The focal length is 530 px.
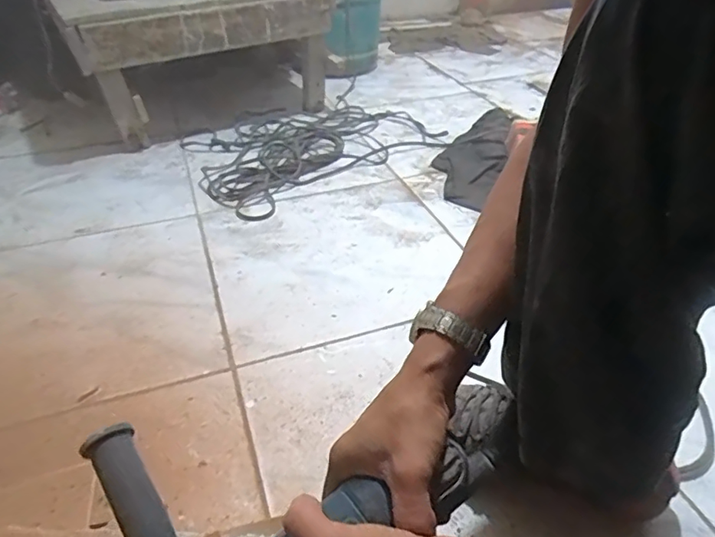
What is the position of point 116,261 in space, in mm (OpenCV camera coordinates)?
(-379, -11, 843)

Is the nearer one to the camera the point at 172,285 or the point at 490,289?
the point at 490,289

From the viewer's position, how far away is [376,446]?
1.251 feet

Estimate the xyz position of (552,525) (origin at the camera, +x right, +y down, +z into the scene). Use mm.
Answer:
(188, 249, 511)

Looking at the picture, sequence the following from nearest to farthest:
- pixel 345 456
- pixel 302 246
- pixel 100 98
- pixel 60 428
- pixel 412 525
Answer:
1. pixel 412 525
2. pixel 345 456
3. pixel 60 428
4. pixel 302 246
5. pixel 100 98

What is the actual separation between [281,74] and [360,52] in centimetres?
22.7

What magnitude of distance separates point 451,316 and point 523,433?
0.111 meters

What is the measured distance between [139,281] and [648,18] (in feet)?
2.439

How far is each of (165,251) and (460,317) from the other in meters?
0.613

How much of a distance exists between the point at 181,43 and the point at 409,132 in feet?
1.682

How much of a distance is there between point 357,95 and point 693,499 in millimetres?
1135

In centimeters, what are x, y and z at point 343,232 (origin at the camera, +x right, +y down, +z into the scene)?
(-2.4, -6.2, 91.0)

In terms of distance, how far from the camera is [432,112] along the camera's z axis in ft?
4.302

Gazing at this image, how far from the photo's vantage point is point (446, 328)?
40.6 cm

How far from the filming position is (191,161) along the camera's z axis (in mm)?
1086

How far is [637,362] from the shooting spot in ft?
1.159

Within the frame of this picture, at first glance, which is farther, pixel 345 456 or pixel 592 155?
pixel 345 456

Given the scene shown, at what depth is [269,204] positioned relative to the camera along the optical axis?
972 millimetres

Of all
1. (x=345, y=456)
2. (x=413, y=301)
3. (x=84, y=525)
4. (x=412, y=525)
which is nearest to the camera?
(x=412, y=525)

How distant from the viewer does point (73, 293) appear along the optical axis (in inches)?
30.97

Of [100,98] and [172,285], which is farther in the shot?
[100,98]

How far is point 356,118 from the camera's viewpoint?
1.278 meters

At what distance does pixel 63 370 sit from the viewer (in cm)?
67.5
